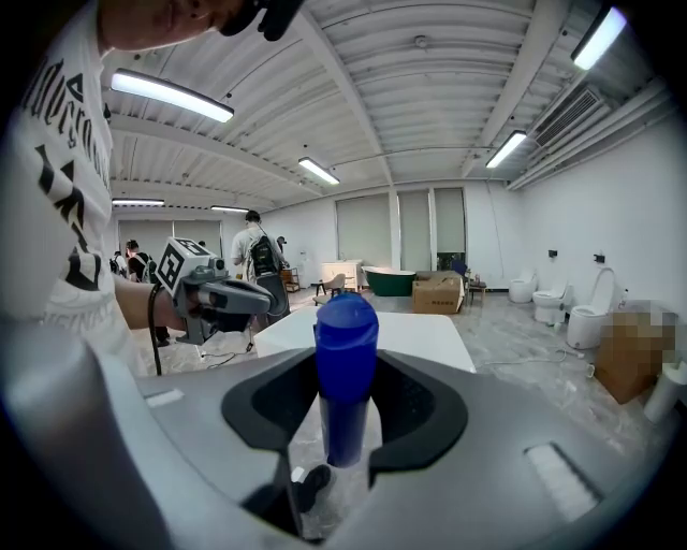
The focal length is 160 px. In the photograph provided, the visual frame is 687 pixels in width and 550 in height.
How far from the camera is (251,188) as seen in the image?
3750 millimetres

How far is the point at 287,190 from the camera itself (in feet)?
14.30

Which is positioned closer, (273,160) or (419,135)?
(419,135)

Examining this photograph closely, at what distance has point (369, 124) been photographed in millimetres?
1637

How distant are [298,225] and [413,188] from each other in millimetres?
3664

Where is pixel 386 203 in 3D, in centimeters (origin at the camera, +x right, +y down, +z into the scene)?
(111.4, -187.9, 419.2)

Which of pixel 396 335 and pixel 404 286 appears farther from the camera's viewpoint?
pixel 404 286

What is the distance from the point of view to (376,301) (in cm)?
360.5

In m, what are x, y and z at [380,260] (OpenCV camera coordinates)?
(0.965, -0.321, 4.513)

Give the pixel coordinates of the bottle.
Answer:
[347, 376]

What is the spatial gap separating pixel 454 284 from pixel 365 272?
2.09 meters

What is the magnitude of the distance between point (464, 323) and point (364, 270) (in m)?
2.46

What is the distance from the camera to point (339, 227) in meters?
4.80

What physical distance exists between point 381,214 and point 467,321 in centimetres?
333.6

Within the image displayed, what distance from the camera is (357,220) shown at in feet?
14.99

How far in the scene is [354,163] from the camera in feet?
10.05

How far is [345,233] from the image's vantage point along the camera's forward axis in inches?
187.85

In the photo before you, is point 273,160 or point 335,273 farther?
point 335,273
